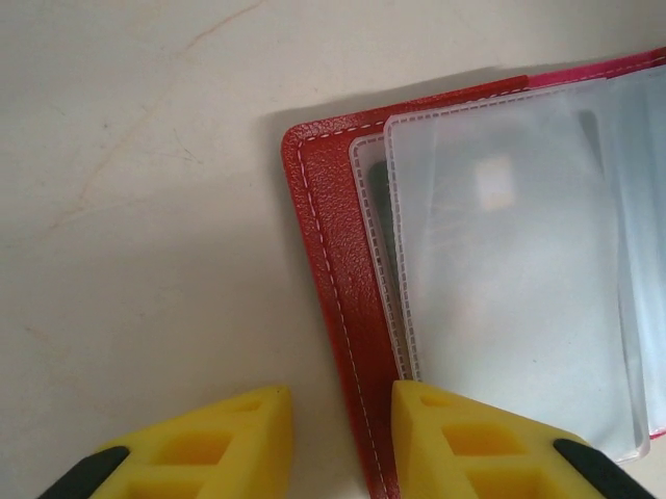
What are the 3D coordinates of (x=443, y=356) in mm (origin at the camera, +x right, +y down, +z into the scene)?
(26, 25, 96)

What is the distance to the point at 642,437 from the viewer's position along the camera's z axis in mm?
112

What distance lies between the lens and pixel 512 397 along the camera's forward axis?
0.10m

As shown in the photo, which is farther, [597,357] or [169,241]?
[597,357]

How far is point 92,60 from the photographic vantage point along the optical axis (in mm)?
78

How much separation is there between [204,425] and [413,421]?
0.119 ft

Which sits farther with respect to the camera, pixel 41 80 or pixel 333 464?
pixel 333 464

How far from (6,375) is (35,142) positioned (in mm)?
46

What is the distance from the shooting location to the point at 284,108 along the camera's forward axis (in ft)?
0.29

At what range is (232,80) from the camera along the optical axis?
8.4cm

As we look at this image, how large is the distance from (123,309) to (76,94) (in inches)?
1.70

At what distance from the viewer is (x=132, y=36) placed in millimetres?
79

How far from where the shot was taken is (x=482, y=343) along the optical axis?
0.319 feet

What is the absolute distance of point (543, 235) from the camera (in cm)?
9.9

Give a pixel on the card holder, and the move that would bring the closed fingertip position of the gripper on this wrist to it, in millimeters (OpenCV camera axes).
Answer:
(331,260), offset (-2, -32, -4)

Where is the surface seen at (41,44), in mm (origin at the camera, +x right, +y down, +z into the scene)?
(-55, -38, 76)

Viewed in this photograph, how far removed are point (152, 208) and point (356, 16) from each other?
0.198 feet

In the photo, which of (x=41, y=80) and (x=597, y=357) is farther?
(x=597, y=357)

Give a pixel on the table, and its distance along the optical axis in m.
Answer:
(125,156), 0.081 m
